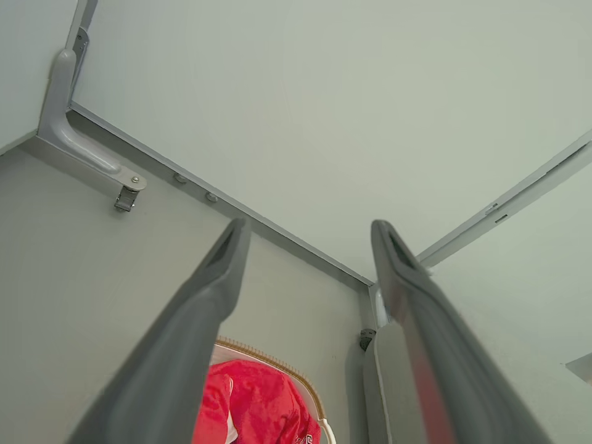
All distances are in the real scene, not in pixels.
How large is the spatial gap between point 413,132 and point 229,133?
1.453 ft

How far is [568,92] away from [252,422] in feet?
2.961

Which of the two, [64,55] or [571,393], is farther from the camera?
[571,393]

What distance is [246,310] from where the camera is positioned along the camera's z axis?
738mm

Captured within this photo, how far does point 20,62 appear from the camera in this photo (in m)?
0.457

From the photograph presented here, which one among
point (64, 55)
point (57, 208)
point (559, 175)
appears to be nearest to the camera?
point (64, 55)

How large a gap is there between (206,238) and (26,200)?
1.261 ft

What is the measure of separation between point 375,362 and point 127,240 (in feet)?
2.130

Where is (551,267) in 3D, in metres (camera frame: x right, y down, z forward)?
(0.829, 0.146, 0.918)

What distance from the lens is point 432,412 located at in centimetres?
6.3

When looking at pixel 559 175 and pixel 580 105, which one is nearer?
pixel 580 105

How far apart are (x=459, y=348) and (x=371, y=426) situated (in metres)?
0.729

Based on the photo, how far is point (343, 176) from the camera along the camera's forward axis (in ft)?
2.587

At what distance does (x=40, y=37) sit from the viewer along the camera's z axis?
1.531 ft

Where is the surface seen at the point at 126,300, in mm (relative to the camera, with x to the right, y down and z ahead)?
(-334, 154, 582)

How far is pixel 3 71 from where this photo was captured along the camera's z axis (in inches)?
17.05

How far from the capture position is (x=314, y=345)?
0.795 meters

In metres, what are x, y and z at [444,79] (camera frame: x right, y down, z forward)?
(0.320, -0.307, 0.637)

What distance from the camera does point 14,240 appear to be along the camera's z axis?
1.738 feet

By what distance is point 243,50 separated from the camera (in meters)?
0.638

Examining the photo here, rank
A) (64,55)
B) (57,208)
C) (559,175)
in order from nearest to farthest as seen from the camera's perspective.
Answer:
(64,55)
(57,208)
(559,175)

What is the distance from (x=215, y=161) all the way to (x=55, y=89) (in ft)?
1.139

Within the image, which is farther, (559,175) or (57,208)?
(559,175)
